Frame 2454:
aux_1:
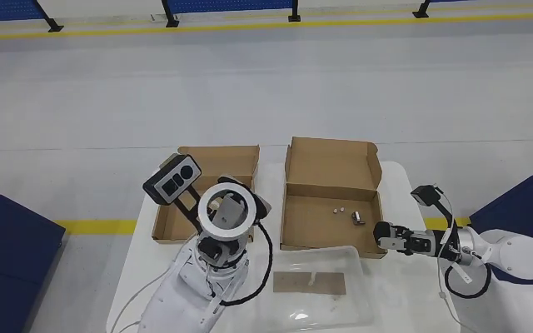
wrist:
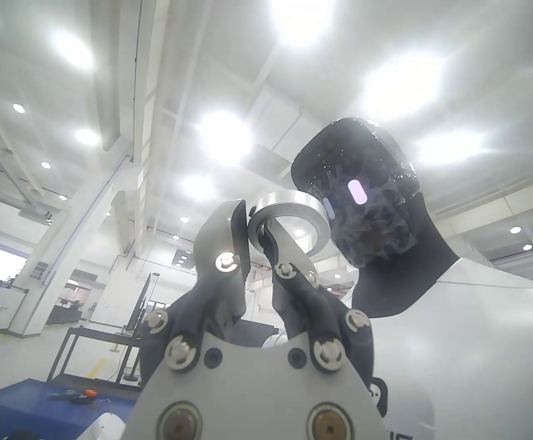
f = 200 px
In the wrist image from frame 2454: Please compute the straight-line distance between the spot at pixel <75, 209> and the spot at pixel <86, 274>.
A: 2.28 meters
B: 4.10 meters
A: 2.28 meters
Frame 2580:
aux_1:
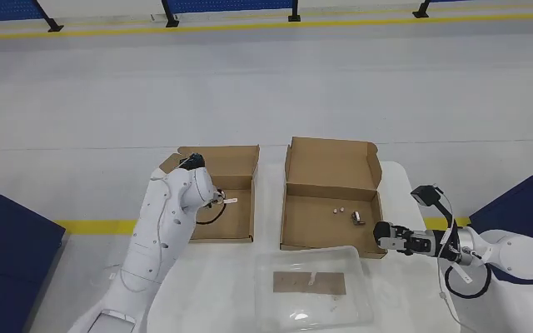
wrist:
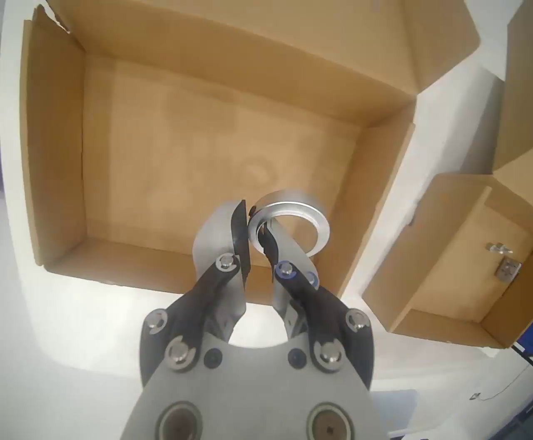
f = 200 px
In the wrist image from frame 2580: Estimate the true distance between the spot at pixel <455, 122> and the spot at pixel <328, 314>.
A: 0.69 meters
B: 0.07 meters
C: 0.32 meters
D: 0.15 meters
C: 0.32 meters
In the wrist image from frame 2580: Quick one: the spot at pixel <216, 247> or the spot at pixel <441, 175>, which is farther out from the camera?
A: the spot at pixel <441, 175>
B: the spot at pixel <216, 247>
A: the spot at pixel <441, 175>
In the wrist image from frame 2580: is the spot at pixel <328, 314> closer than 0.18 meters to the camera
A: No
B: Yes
B: Yes
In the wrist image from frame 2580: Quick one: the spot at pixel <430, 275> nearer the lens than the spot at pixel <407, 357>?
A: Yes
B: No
A: Yes
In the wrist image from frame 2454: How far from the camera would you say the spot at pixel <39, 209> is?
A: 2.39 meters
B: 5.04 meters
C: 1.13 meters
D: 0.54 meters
B: 5.04 meters
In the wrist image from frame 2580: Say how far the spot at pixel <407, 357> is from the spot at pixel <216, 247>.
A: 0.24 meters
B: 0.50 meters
B: 0.50 meters
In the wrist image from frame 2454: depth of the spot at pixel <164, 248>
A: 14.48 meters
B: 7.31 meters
B: 7.31 meters
